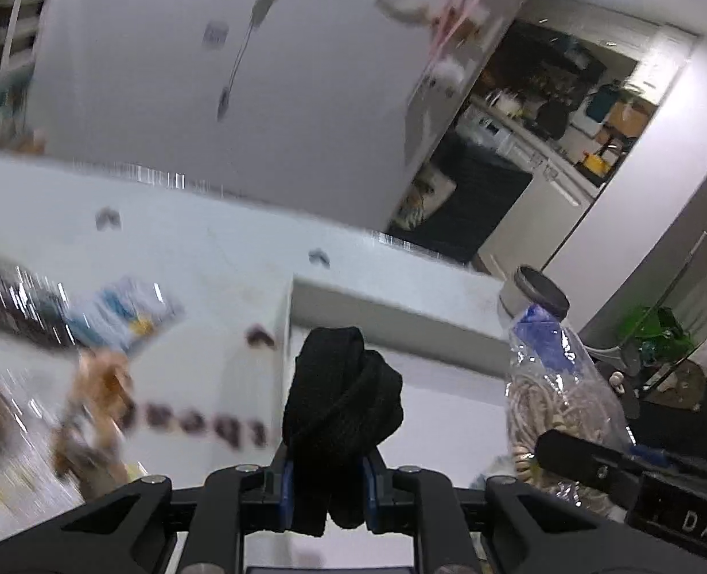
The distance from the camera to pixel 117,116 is 97.4 cm.
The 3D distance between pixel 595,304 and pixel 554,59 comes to 209.8 cm.
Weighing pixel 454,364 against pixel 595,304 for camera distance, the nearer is pixel 454,364.
